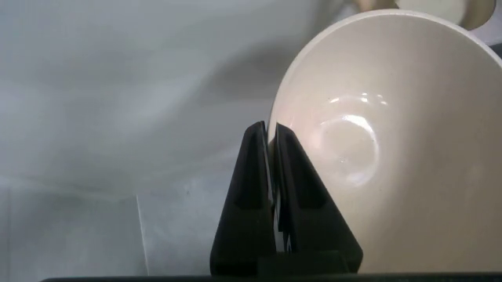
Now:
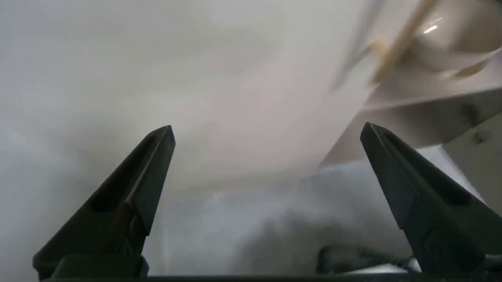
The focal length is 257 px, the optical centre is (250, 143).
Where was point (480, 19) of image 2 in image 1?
out of view
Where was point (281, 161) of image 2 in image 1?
hidden
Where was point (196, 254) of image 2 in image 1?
[177, 246]
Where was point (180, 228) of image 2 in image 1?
[156, 220]
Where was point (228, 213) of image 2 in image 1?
[207, 199]
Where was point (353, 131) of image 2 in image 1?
hidden
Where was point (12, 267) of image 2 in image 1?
out of view
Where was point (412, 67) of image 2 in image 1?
hidden
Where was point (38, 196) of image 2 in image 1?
out of view
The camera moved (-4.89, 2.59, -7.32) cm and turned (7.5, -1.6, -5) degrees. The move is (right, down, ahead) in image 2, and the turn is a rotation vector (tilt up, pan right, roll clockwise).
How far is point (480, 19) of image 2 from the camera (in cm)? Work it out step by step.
Match in image 1: out of view, so can't triangulate
Estimated depth ≈ 41.9 cm
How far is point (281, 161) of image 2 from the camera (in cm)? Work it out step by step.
Match in image 1: hidden, so can't triangulate
Estimated depth ≈ 50.4 cm
